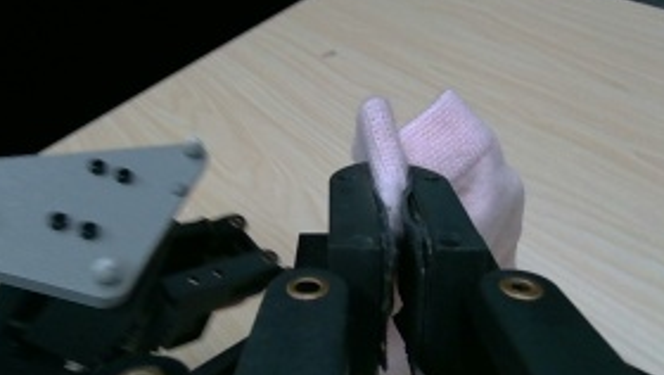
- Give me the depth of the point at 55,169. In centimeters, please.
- 14.2 cm.
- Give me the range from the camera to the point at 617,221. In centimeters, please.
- 30.7 cm.
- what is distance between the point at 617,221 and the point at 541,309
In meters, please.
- 0.282 m.
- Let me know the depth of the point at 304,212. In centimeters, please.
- 36.1 cm.
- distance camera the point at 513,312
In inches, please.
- 2.6 in.
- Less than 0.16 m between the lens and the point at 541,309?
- Yes.
